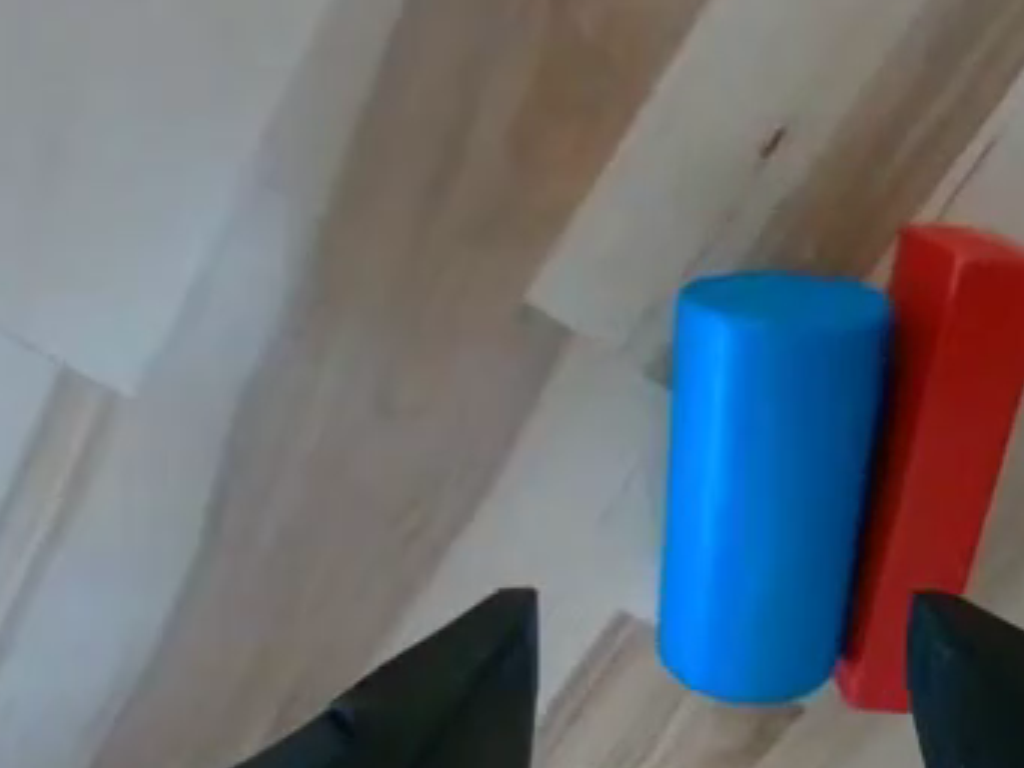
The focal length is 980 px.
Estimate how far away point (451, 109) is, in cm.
14.1
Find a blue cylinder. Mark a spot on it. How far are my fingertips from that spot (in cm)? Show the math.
Where the fingertips would meet: at (739, 641), depth ≈ 11.0 cm
Blue cylinder: at (779, 355), depth ≈ 13.2 cm
Forward = object depth - fingertip depth = 13.2 - 11.0 = 2.2 cm
Right of the fingertips ≈ 0.8 cm
Down from the fingertips ≈ -3.5 cm
Straight-line distance = √(forward² + right² + down²) = √(2.2² + 0.8² + (-3.5)²) = 4.2 cm
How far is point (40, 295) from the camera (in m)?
0.15
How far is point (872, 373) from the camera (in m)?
0.14
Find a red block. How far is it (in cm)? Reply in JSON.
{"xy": [974, 283], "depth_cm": 13.0}
